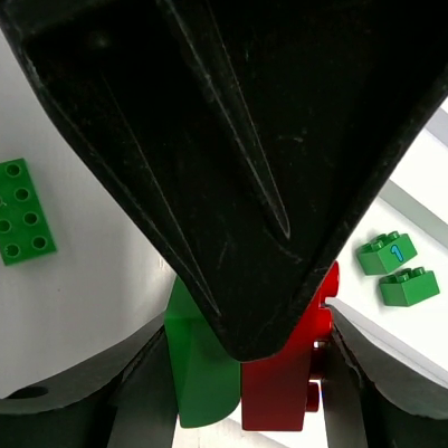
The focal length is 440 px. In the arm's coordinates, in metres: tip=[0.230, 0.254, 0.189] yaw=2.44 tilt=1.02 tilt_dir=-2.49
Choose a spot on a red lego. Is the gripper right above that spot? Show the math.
Red lego: pixel (279, 393)
Going straight down, the gripper lands at: (180, 309)
Error right in the image ≈ 0.002 m
Error up in the image ≈ -0.023 m
Image right, in the arm's axes = (cos(yaw), sin(yaw)) = (cos(2.44), sin(2.44)) = (-0.764, 0.645)
Image up, in the arm's axes = (-sin(yaw), cos(yaw)) = (-0.645, -0.764)
Move = error right · image right + error up · image up = 0.002 · (-0.764, 0.645) + (-0.023) · (-0.645, -0.764) = (0.013, 0.019) m
Goal = tip + move = (0.230, 0.254) + (0.013, 0.019) = (0.243, 0.273) m
Length of the move = √(0.013² + 0.019²) = 0.023 m
Lined up (within 0.02 m)? 0.023 ≥ 0.02, so no
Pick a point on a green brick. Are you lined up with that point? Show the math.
Green brick: pixel (5, 186)
Going straight down, the gripper lands at: (180, 309)
Error right in the image ≈ -0.113 m
Error up in the image ≈ 0.077 m
Image right, in the arm's axes = (cos(yaw), sin(yaw)) = (cos(2.44), sin(2.44)) = (-0.764, 0.645)
Image up, in the arm's axes = (-sin(yaw), cos(yaw)) = (-0.645, -0.764)
Move = error right · image right + error up · image up = -0.113 · (-0.764, 0.645) + 0.077 · (-0.645, -0.764) = (0.037, -0.132) m
Goal = tip + move = (0.230, 0.254) + (0.037, -0.132) = (0.267, 0.122) m
Length of the move = √(0.037² + (-0.132)²) = 0.137 m
Lined up (within 0.02 m)? 0.137 ≥ 0.02, so no
